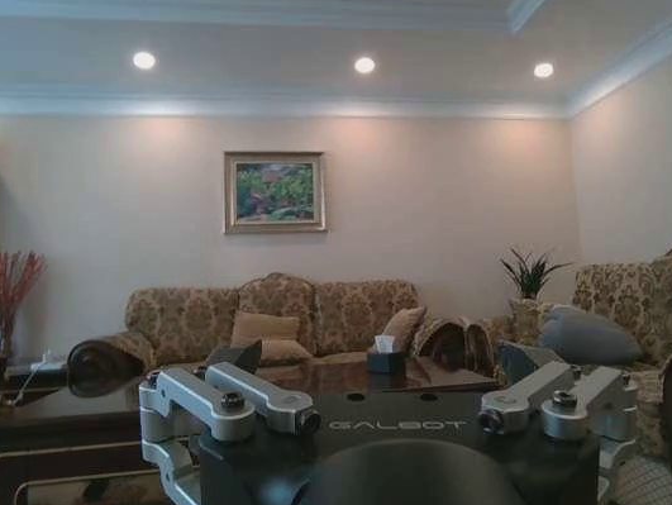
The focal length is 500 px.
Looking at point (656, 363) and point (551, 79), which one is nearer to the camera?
point (656, 363)

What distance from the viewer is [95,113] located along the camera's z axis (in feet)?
12.571

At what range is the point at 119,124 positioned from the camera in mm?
3845

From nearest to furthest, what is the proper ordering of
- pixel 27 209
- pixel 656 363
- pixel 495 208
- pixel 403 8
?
pixel 656 363 → pixel 403 8 → pixel 27 209 → pixel 495 208

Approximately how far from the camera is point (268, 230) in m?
3.896

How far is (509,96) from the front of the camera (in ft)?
13.932

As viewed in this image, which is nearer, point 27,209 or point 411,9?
point 411,9

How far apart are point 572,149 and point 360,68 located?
206.9cm

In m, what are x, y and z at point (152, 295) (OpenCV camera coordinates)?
(-1.264, 0.295, 3.477)

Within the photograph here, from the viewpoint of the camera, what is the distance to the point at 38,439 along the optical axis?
1.590m

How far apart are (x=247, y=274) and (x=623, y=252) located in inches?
112.90

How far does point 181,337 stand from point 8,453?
182.7 centimetres

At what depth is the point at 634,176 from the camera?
3493 mm

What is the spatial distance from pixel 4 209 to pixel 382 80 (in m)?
2.999

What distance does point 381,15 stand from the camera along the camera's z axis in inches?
120.77

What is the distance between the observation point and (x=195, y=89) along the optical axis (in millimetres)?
3890

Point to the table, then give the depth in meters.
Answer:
[110, 415], 1.600 meters

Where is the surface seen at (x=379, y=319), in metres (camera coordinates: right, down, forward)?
(0.312, 0.480, 3.566)
